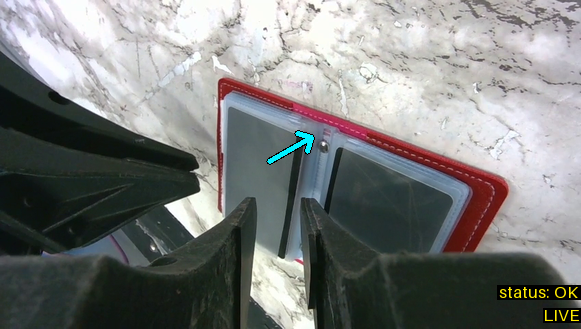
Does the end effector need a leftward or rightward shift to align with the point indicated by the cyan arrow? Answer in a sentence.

In this image, the point indicated by the cyan arrow sits on the gripper's right.

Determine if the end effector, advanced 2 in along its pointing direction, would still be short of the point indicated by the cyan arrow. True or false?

false

